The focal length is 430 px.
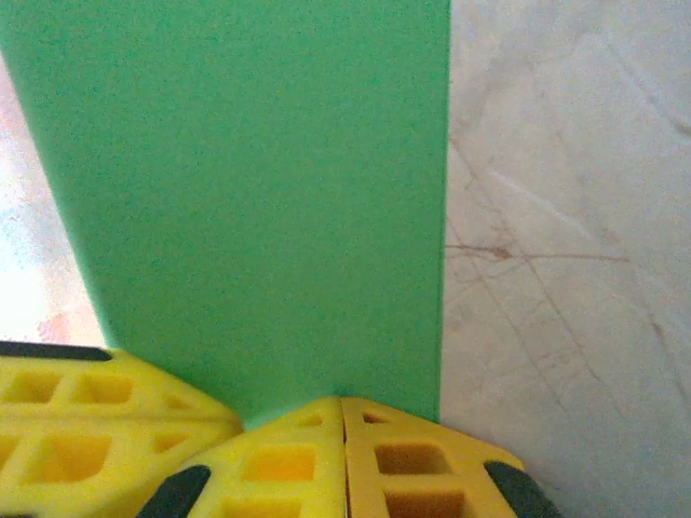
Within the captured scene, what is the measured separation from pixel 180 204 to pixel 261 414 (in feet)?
0.155

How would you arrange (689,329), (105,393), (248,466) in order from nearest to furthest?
(689,329) < (248,466) < (105,393)

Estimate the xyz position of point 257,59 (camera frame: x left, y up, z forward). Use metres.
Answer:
(0.013, 0.031, 0.066)

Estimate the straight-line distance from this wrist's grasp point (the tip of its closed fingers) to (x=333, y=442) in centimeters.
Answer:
2.4

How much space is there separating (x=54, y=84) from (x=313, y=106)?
1.88 inches

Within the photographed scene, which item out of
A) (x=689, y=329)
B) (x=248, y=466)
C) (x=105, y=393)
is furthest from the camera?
(x=105, y=393)

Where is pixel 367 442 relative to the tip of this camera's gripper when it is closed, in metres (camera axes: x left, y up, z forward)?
(-0.003, 0.005, -0.024)

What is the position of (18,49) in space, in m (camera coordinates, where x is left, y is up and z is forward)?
(0.057, 0.037, 0.074)

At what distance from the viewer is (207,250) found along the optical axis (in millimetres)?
79

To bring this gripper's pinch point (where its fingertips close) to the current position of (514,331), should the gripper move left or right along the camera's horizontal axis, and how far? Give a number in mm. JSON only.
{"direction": "right", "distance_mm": 22}

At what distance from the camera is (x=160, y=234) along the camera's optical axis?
0.080 m

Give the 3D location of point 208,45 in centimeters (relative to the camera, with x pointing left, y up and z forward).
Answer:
(2.1, 3.5, 6.8)

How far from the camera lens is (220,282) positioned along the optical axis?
0.081 meters

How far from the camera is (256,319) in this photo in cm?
8.3

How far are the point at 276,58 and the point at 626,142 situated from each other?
0.158 ft

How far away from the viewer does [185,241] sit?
7.9 centimetres

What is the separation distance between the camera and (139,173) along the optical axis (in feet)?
0.249

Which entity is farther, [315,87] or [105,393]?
[105,393]

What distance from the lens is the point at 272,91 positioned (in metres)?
0.067

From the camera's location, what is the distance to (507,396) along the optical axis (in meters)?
0.061

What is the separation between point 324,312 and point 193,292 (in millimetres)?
27

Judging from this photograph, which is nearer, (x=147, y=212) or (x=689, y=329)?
(x=689, y=329)

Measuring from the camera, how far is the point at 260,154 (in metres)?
0.071

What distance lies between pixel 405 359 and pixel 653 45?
0.052 meters

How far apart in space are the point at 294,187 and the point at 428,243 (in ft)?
0.080

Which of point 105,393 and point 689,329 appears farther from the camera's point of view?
point 105,393
